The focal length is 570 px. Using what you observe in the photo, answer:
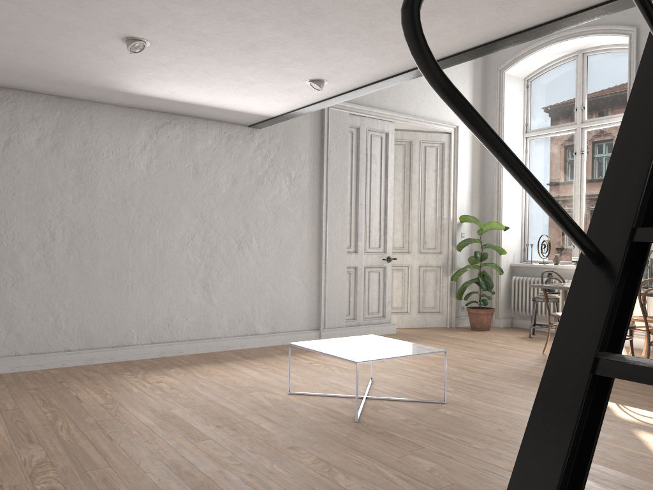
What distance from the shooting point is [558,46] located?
25.3 ft

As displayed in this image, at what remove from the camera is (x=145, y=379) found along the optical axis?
474 centimetres

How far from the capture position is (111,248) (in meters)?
5.43

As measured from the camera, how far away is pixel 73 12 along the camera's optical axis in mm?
3246

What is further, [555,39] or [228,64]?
[555,39]

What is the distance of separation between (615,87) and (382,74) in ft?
15.4

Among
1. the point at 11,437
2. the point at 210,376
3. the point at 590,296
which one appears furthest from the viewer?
the point at 210,376

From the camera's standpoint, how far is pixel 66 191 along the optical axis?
5182 millimetres

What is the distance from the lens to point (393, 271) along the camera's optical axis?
802 centimetres

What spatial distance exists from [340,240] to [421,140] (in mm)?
2146

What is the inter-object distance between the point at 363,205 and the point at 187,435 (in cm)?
442

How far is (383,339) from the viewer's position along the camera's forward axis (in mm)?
4631

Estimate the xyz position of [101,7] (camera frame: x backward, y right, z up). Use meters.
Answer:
(-3.18, -1.26, 1.36)

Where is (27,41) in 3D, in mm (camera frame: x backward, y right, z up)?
(-3736, -1978, 1374)

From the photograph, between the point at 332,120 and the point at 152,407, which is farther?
the point at 332,120

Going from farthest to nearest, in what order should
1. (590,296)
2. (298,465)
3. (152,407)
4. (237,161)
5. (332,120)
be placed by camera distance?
(332,120) > (237,161) > (152,407) > (298,465) > (590,296)

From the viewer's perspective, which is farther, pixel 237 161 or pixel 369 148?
pixel 369 148

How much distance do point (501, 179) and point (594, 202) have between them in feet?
4.25

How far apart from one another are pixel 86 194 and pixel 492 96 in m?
5.96

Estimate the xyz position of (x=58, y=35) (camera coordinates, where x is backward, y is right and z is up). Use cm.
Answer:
(-361, -171, 137)

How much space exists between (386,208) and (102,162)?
3626 mm

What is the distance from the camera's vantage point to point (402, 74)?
14.0 ft

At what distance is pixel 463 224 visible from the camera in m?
8.34
